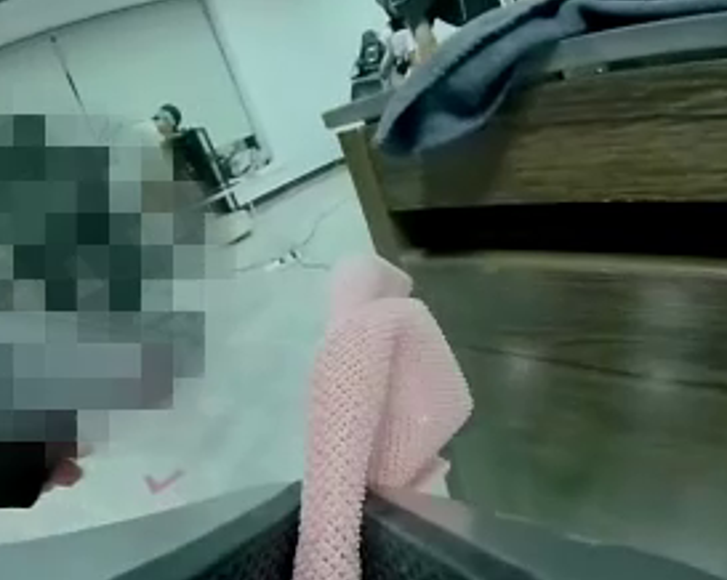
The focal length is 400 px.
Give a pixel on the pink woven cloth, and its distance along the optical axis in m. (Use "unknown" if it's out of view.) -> (374, 376), 0.1 m
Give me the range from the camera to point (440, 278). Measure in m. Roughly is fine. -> 0.2
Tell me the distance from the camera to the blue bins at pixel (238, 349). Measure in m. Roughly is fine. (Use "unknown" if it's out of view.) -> unknown
